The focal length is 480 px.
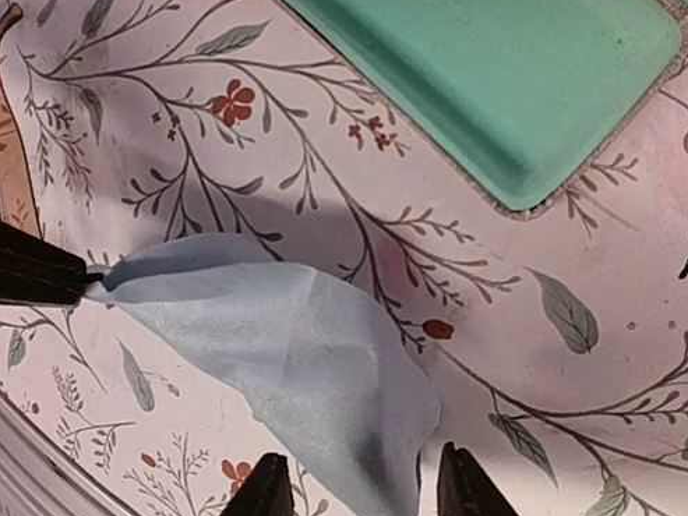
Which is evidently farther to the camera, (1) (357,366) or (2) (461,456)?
(1) (357,366)

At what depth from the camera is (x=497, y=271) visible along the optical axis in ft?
0.391

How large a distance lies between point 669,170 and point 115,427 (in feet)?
0.727

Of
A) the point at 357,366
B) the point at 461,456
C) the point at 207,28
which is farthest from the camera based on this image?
the point at 207,28

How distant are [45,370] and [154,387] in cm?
8.0

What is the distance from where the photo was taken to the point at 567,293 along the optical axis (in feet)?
0.371

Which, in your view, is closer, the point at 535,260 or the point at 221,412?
the point at 535,260

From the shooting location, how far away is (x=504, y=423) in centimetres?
12.3

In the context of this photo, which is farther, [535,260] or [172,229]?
[172,229]

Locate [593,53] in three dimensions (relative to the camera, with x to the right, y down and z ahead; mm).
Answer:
(63, -51, 101)

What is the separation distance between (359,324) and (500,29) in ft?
0.272

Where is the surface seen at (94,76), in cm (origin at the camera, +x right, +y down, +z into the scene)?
(-10.2, -7.2, 16.6)

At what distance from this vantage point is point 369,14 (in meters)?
0.121

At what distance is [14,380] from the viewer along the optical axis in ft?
0.703

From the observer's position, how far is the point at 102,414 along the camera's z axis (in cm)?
18.5

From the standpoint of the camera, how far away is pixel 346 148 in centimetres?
13.0

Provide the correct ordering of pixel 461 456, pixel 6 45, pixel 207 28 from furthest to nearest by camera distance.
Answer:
pixel 6 45 → pixel 207 28 → pixel 461 456

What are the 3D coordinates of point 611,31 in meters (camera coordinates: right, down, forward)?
(0.068, -0.057, 0.098)

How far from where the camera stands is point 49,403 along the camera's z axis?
0.202 meters

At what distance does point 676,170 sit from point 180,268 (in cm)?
13.2

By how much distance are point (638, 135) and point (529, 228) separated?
0.038 metres

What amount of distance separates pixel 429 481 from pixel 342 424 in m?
0.045

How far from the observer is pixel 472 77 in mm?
113
